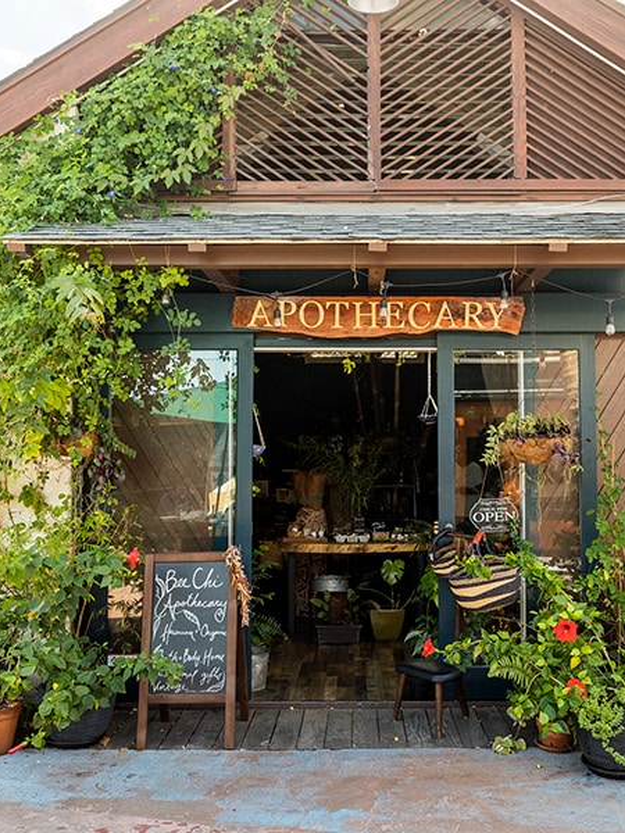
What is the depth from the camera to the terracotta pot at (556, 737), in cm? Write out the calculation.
Edges: (536, 735), (573, 747)
True size parallel to the image plane ≈ 22.6 cm
Apparent size = √((573 - 536)² + (747 - 735)²) = 39 px
Focal length ≈ 750 px
Depth = focal length × true size / apparent size = 750 × 22.6 / 39 = 434.6 cm
